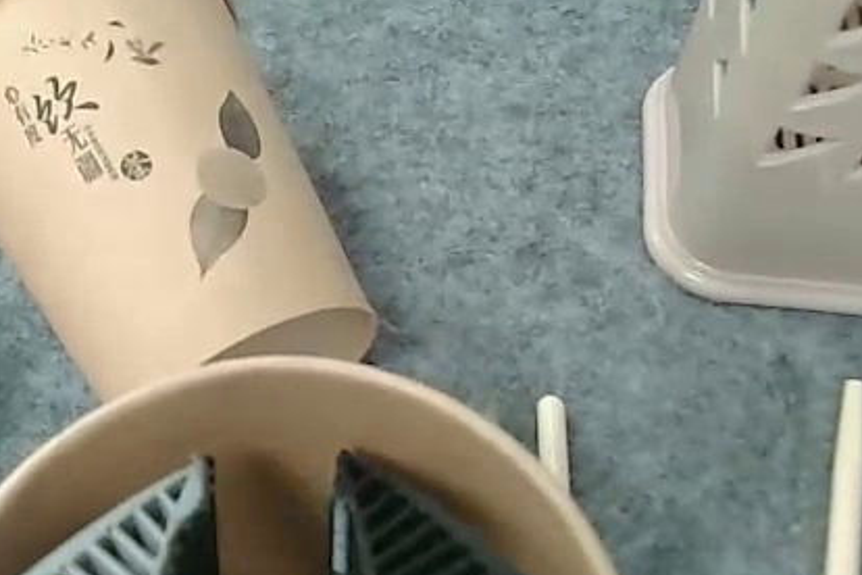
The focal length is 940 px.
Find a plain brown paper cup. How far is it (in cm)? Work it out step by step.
Pixel: (88, 92)
Endpoints: (0, 243), (280, 114)
Span in pixels = √((280 − 0)² + (243 − 114)²) = 308 px
Real span ≈ 6.0 cm
Depth = focal length × real span / span in pixels = 940 × 6.0 / 308 = 18.3 cm
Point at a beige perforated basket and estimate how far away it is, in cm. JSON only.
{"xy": [813, 123], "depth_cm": 17.0}
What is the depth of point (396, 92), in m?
0.255
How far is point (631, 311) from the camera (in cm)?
21.8
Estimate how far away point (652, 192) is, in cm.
22.8
